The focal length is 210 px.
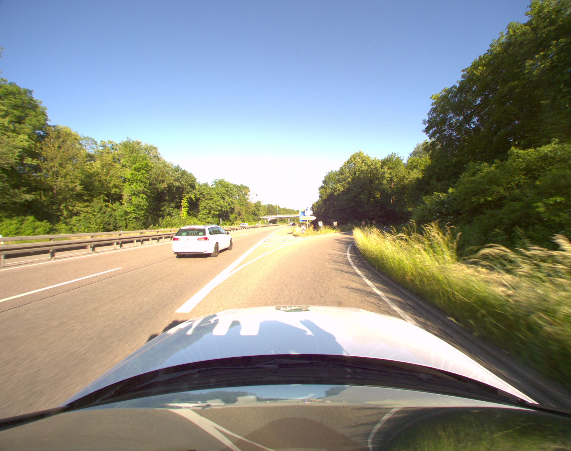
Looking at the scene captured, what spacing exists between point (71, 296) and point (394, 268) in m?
7.62

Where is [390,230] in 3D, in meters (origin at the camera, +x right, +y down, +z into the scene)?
(13.99, 0.87, 29.77)

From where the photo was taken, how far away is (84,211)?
31017 mm

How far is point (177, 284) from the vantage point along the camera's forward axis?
17.9 ft

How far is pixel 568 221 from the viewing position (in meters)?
5.87

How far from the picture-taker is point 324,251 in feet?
39.6

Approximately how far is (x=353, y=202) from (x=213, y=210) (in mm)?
51580

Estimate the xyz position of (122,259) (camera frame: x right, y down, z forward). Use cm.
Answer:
(-710, 148, 906)

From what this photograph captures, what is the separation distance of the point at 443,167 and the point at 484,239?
1459 centimetres

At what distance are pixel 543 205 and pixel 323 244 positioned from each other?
10909mm

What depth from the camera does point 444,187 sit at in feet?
62.5

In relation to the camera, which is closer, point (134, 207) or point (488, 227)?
point (488, 227)

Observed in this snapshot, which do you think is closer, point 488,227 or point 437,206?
point 488,227

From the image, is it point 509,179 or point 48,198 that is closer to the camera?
point 509,179

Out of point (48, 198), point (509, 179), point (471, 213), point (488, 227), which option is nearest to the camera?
point (488, 227)

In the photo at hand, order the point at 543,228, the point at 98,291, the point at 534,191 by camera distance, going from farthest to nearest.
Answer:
the point at 534,191, the point at 543,228, the point at 98,291

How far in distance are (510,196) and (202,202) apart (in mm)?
76060

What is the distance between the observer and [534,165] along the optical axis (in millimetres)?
9568

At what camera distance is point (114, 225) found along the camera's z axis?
3820 cm

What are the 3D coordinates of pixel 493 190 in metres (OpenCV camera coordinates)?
(8.91, -1.44, 9.32)

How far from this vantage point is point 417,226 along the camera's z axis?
14.5 meters

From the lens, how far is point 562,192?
6.37m

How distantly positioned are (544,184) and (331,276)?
23.4 ft
